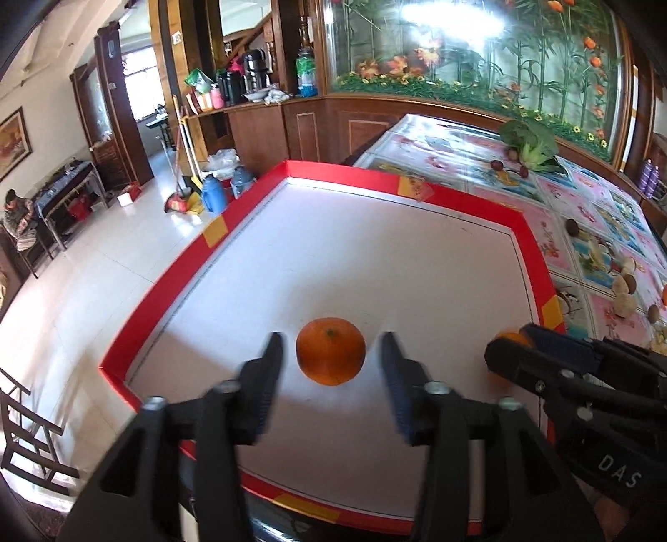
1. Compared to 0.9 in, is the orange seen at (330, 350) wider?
Yes.
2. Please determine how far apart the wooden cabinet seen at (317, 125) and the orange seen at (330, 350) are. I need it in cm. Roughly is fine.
148
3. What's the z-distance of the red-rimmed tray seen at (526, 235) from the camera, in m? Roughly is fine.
0.19
